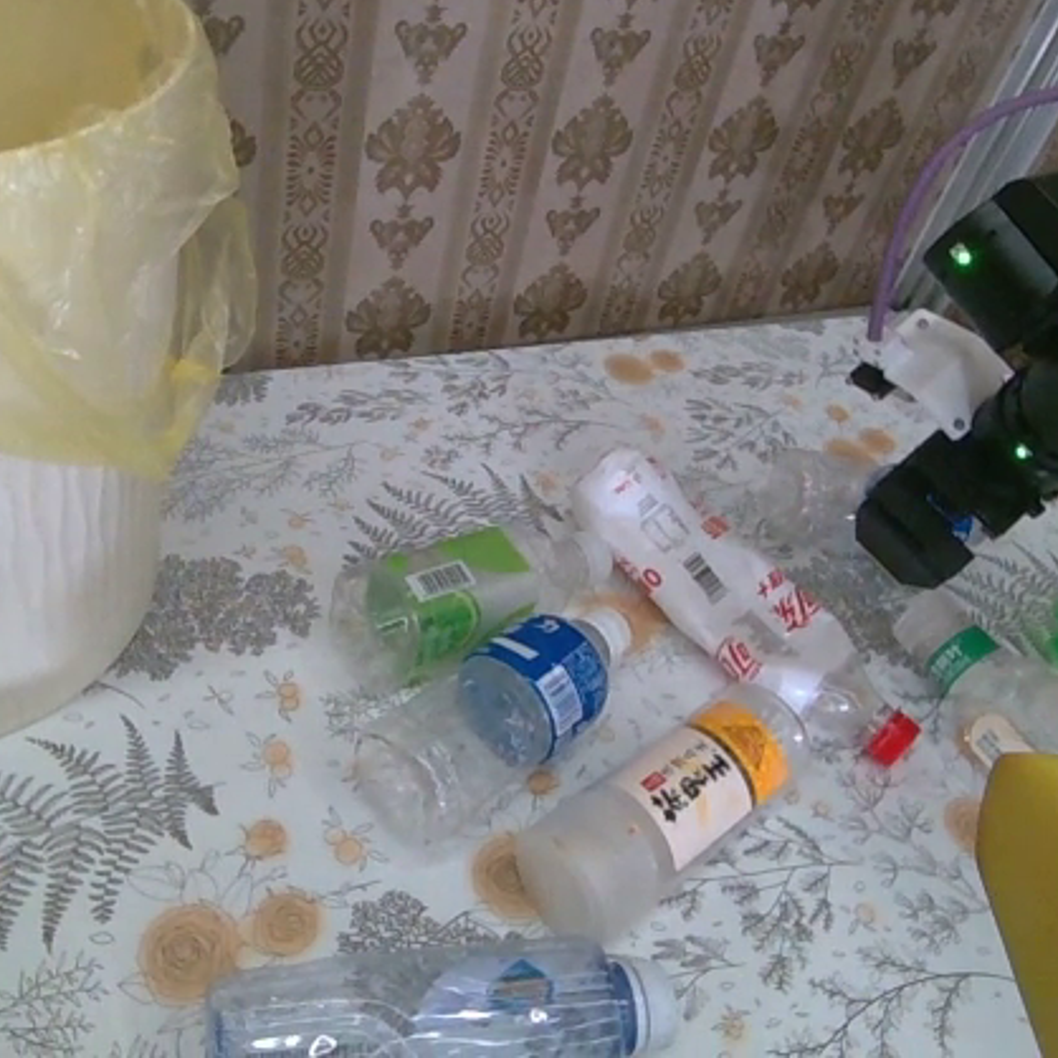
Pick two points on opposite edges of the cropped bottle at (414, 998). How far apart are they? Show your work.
Physical size: about 18.1 cm
Endpoints: (208, 998), (674, 998)
Apparent size = 674 - 208 = 466 px
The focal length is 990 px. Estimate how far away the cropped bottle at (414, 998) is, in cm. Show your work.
Depth = focal length * physical size / apparent size = 990 * 18.1 / 466 = 38.5 cm
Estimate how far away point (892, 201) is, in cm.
89.6
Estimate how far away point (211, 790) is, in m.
0.462
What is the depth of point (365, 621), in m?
0.497
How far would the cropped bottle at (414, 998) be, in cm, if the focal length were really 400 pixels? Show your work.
Depth = focal length * physical size / apparent size = 400 * 18.1 / 466 = 15.5 cm
